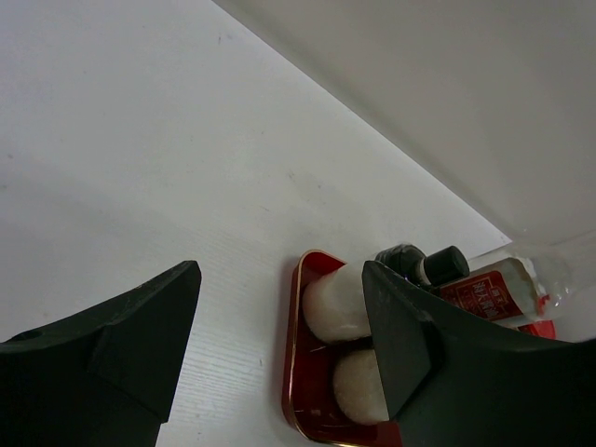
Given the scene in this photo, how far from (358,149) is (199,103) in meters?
0.256

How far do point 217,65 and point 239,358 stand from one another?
12.65 inches

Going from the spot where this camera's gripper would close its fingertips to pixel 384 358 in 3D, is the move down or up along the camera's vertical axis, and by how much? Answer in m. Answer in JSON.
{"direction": "down", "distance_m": 0.025}

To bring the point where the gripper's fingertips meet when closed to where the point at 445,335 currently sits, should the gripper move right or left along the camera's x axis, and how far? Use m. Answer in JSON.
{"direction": "right", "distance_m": 0.036}

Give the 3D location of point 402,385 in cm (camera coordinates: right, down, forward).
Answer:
(3.0, 4.2, 9.6)

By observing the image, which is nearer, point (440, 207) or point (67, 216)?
point (67, 216)

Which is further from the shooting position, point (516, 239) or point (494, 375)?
point (516, 239)

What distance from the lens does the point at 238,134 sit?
1.275 ft

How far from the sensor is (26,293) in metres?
0.214

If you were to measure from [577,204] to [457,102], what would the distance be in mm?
380

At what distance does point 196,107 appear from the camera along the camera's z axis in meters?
0.366

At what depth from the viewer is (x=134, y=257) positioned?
264mm

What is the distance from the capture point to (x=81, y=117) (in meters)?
0.283

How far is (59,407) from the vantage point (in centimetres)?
6.3

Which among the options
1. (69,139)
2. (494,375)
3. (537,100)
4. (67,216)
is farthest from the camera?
(537,100)

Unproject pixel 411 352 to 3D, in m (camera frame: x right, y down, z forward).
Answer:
(0.030, 0.031, 0.089)

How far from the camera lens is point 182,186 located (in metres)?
0.316

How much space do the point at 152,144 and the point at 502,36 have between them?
484 mm

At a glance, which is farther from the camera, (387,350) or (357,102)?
(357,102)

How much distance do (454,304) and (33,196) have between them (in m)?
0.324

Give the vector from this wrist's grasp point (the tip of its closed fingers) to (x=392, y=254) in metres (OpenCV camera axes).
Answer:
(0.083, 0.004, 0.132)

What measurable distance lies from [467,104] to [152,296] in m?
0.616

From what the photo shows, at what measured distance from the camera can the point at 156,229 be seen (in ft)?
0.931

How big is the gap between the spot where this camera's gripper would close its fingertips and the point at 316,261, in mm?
218

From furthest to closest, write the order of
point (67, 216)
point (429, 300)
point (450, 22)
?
point (450, 22), point (67, 216), point (429, 300)

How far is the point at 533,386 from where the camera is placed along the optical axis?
0.158 feet

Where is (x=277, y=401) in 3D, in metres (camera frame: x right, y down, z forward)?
(-0.011, 0.137, 0.287)
